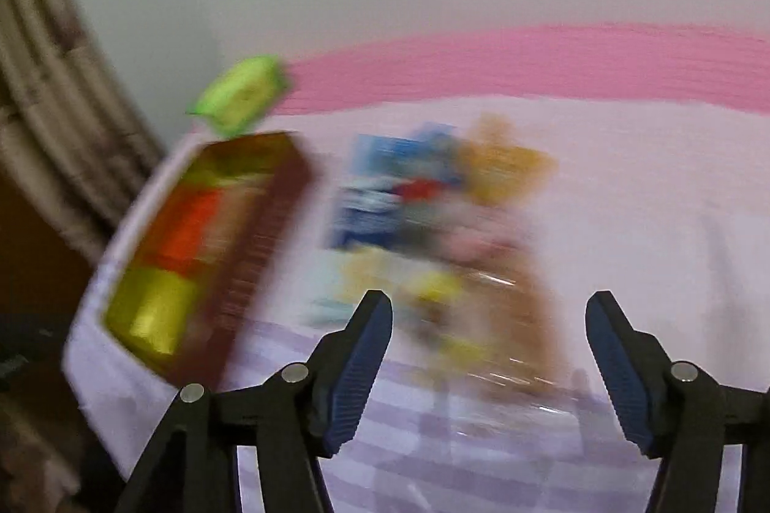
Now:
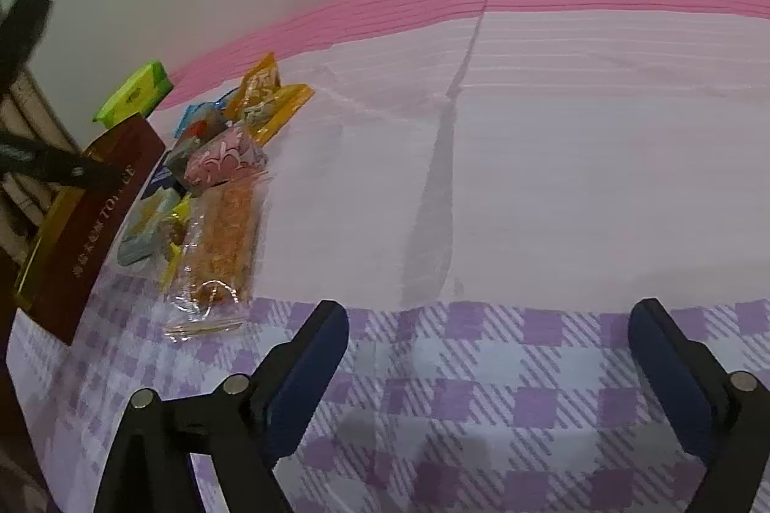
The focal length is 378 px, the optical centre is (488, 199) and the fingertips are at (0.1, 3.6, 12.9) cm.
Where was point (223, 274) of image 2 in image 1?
[532, 378]
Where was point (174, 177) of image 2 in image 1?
[393, 236]
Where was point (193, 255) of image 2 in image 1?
[489, 351]
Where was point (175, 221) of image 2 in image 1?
[428, 300]
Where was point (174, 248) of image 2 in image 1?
[443, 335]
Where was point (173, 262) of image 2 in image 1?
[450, 352]
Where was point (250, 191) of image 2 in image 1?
[532, 281]
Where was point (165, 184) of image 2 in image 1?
[378, 242]
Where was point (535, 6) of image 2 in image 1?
[732, 103]
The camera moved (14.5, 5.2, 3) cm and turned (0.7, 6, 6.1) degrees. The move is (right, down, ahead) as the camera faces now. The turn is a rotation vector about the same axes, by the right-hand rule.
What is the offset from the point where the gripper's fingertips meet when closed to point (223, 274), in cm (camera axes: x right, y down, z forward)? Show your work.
In image 1: (532, 378)
Lens distortion: too large to triangulate
Depth: about 14.2 cm
Right of the camera: about -12.4 cm
Down from the camera: about 3.5 cm
Offset = (right, down, depth) - fingertips = (-12.4, 3.5, 14.2) - (0.1, 3.6, 12.9) = (-12.5, -0.1, 1.3) cm
Would the fingertips close on that exact spot? no
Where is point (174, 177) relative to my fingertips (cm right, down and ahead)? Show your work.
In image 1: (393, 236)
Lens distortion: too large to triangulate
Depth: about 20.5 cm
Right of the camera: about -23.0 cm
Down from the camera: about -1.6 cm
Offset = (right, down, depth) - fingertips = (-23.0, -1.6, 20.5) - (0.1, 3.6, 12.9) = (-23.1, -5.2, 7.6) cm
Would the fingertips close on that exact spot? no
